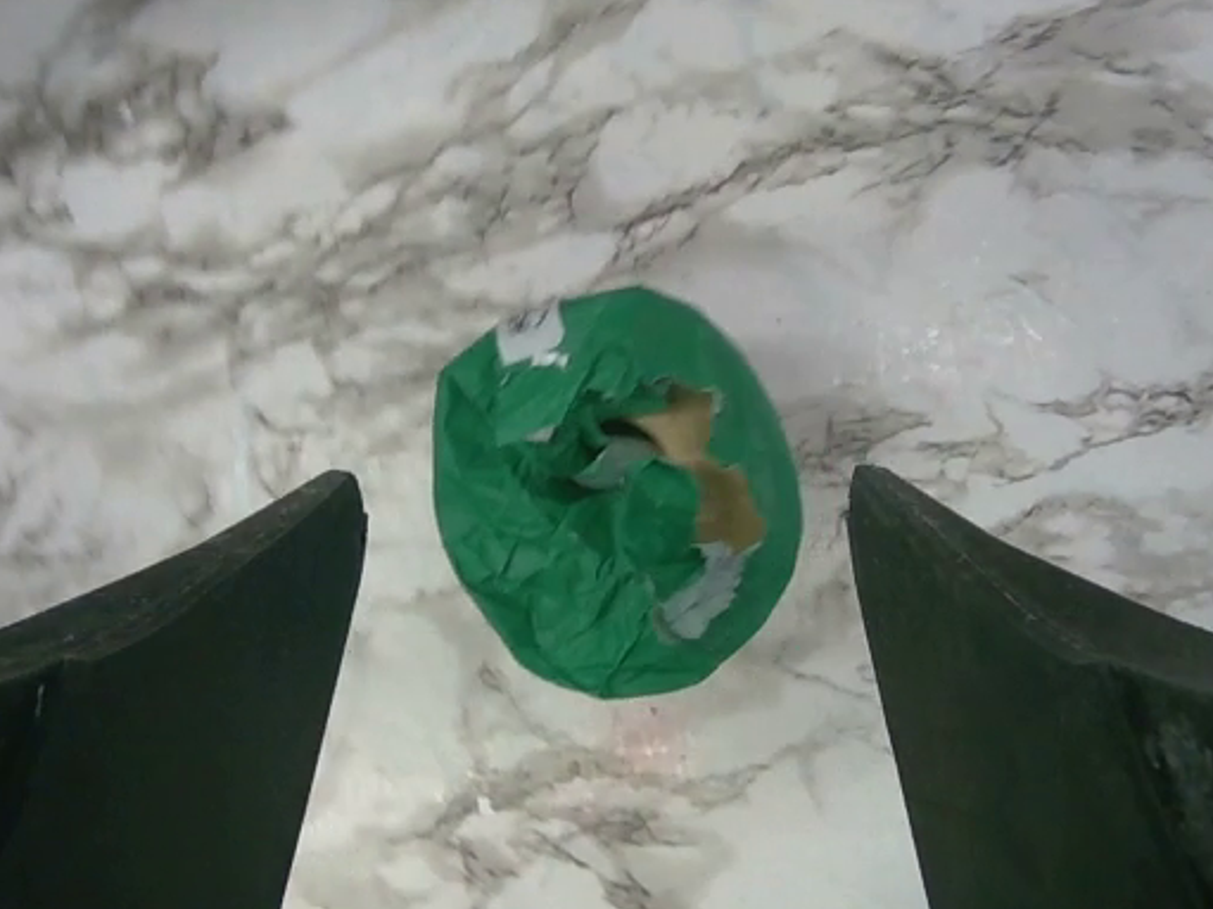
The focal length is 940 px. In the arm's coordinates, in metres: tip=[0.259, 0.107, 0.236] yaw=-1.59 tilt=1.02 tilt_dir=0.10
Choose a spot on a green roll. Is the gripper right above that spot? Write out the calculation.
Green roll: at (620, 506)
Spot straight below the gripper: (679, 495)
Offset right in the image ≈ -0.015 m
Offset up in the image ≈ -0.002 m
Image right, in the arm's axes = (cos(yaw), sin(yaw)) = (cos(-1.59), sin(-1.59)) = (-0.019, -1.000)
Image up, in the arm's axes = (-sin(yaw), cos(yaw)) = (1.000, -0.019)
Move = offset right * image right + offset up * image up = -0.015 * (-0.019, -1.000) + (-0.002) * (1.000, -0.019) = (-0.002, 0.015) m
New position = tip + move = (0.259, 0.107) + (-0.002, 0.015) = (0.257, 0.122) m
Distance to move = sqrt((-0.002)^2 + 0.015^2) = 0.015 m
Lined up (within 0.02 m)? 0.015 < 0.02, so yes
